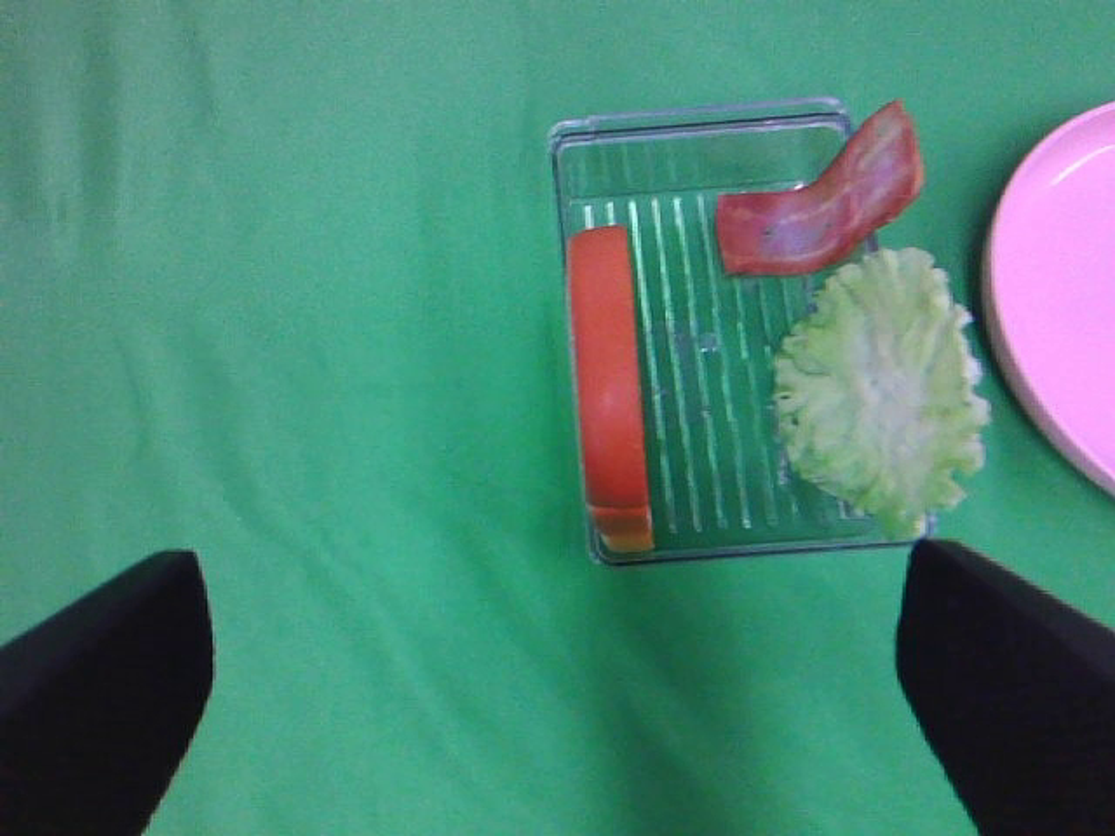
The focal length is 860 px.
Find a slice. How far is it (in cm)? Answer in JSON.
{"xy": [601, 286], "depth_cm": 27.5}
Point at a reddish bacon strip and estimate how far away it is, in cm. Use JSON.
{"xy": [798, 230], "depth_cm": 41.1}
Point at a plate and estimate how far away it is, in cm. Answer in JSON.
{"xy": [1051, 244], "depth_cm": 40.1}
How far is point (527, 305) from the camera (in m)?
0.406
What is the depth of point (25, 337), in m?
0.401
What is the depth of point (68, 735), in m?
0.088
